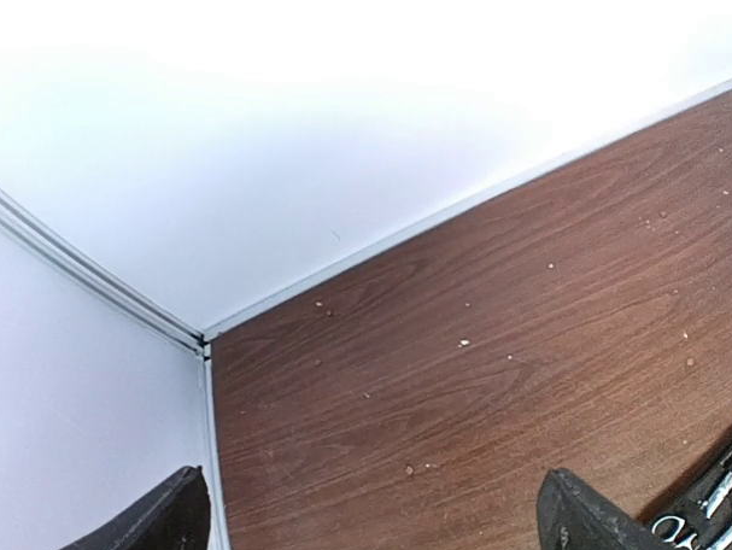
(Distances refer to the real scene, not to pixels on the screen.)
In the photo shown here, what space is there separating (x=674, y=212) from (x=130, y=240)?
70.2 cm

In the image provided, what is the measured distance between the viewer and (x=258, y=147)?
1.433ft

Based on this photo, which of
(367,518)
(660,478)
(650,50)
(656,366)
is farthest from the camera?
(650,50)

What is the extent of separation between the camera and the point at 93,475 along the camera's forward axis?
0.35m

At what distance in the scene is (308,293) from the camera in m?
0.58

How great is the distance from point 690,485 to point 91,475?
0.62 meters

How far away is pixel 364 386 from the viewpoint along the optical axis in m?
0.47

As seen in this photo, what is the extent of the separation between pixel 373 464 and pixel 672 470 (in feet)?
1.03

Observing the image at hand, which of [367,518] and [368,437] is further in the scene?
[368,437]

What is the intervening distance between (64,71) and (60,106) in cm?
4.0

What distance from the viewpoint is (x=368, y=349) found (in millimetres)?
491

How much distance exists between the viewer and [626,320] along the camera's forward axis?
37.4cm

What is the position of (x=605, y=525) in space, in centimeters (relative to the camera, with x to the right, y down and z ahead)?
(4.7, 4.9, 6.0)

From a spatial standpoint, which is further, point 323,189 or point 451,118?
point 323,189

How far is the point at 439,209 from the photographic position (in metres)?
0.56

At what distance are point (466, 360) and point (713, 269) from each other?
318mm

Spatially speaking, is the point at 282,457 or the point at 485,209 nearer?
the point at 282,457

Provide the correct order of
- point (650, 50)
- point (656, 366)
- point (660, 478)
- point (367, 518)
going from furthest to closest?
point (650, 50) > point (367, 518) > point (656, 366) > point (660, 478)

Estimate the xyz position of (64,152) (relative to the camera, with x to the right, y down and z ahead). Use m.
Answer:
(-0.342, -0.142, 0.361)

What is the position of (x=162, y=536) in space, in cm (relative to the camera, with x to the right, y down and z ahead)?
(-4.2, 5.3, 6.4)

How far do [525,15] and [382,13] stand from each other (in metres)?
0.17

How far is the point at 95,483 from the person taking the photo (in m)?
0.35

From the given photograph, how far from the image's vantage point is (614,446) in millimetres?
316
